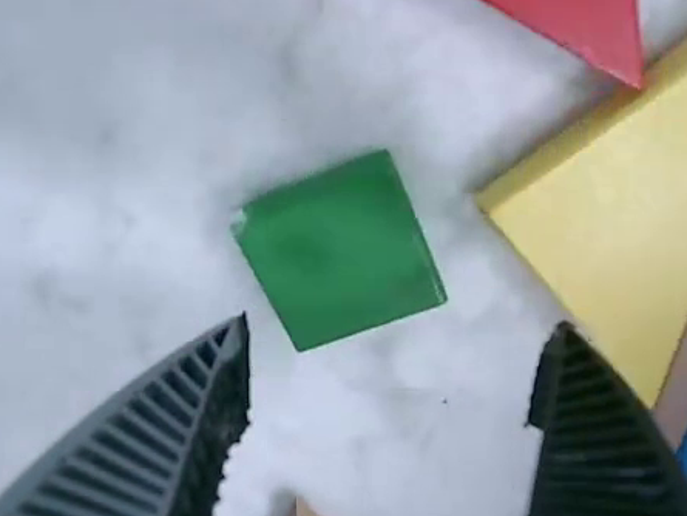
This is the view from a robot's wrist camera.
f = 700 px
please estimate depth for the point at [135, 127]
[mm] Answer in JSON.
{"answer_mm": 134}

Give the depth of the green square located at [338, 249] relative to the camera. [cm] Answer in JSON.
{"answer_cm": 14.1}

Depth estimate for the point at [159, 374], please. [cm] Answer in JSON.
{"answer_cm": 10.1}

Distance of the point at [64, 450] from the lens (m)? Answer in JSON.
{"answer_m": 0.088}

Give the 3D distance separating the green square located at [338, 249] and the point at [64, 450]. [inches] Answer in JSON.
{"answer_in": 2.7}

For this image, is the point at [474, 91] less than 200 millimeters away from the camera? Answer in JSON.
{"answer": true}

